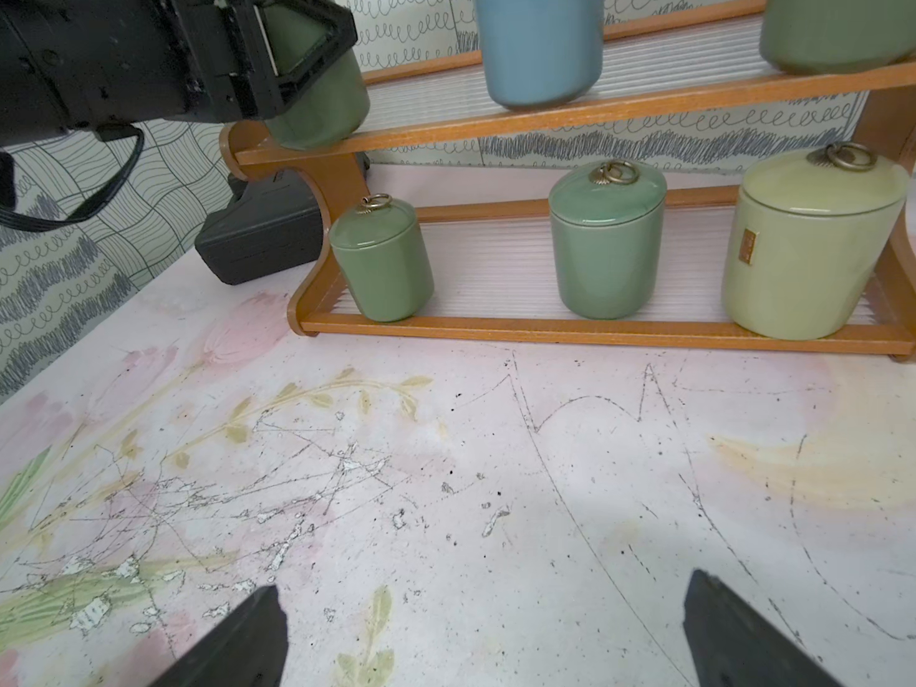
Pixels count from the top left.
The green canister located at (607,201): lateral and vertical shift needed to align the TCP in cm? Roughly is fine. Tell me briefly. Move 8 centimetres right and 5 centimetres up to align with the green canister located at (607,201).
In the approach direction, what's the distance between the fingertips and the light blue glossy ceramic canister located at (540,37) in cm? Roughly is fine. Tell me briefly. I'd say 22 centimetres.
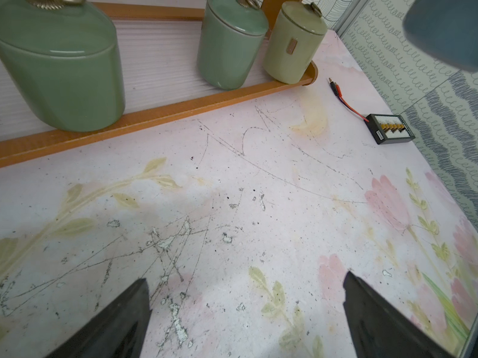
The green canister located at (235,23): lateral and vertical shift needed to align the TCP in cm? Roughly is fine. Tell me briefly. Move 1 centimetre left and 13 centimetres up to align with the green canister located at (235,23).
In the approach direction, what's the distance between the fingertips and the green canister located at (235,23) in cm? Roughly is fine. Tell me briefly. I'd say 22 centimetres.
